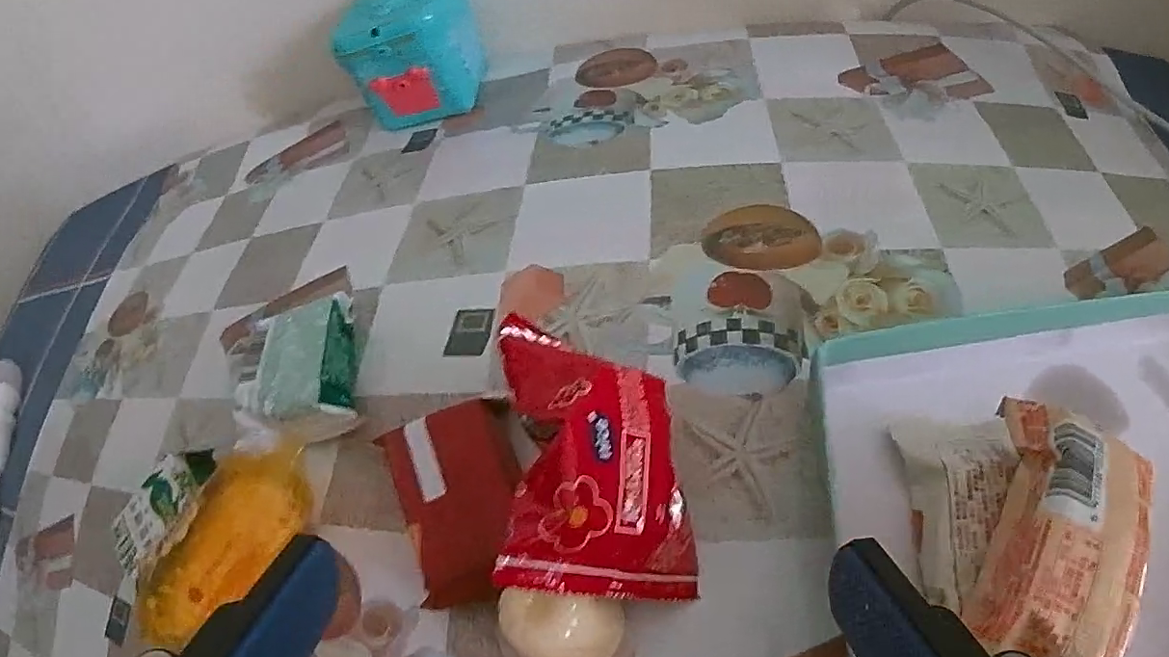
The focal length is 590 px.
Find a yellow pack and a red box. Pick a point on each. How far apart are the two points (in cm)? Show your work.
Yellow pack: at (232, 545), depth ≈ 17.7 cm
Red box: at (454, 507), depth ≈ 19.0 cm
Difference across the image ≈ 8.2 cm
Depth difference = 19.0 − 17.7 = 1.3 cm
Straight-line distance = √(difference across the image² + depth difference²) = √(8.2² + 1.3²) = 8.3 cm
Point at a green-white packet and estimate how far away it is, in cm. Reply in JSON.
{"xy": [305, 362], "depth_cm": 23.9}
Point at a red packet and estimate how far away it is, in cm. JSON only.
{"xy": [603, 487], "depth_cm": 15.2}
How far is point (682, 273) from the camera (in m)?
0.251
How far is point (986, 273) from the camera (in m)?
0.214
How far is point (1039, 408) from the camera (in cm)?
14.2
